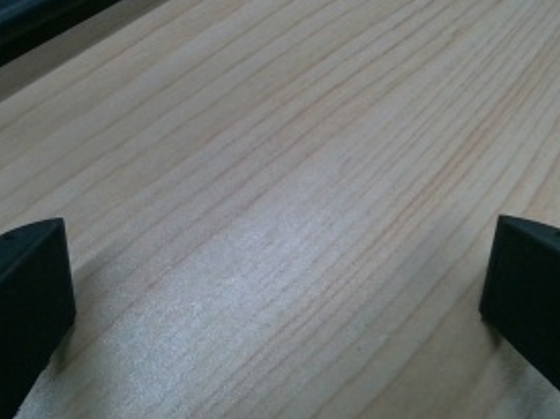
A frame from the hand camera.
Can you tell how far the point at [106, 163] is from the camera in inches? 1.9
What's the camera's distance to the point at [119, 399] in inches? 1.5
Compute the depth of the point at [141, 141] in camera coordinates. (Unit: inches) 2.0
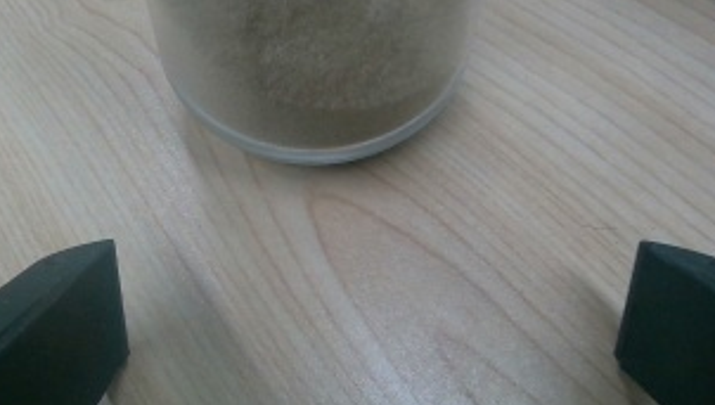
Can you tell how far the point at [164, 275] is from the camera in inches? 3.3
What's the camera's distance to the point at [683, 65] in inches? 4.4
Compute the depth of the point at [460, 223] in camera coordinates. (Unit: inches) 3.6
